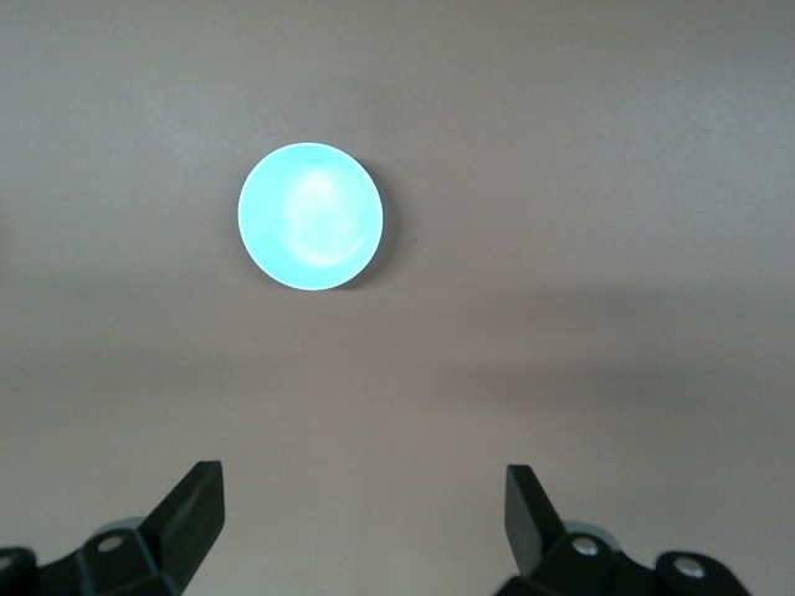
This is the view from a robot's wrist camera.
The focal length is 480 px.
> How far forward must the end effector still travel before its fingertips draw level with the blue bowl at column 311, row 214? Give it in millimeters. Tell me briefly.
283 millimeters or so.
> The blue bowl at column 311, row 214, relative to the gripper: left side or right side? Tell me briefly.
Going by the photo, left.
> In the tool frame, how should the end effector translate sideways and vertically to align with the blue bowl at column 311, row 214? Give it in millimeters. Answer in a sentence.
You'd move 67 millimeters left and 105 millimeters up.
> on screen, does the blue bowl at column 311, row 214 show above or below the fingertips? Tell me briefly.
In the camera image, the blue bowl at column 311, row 214 is above the fingertips.
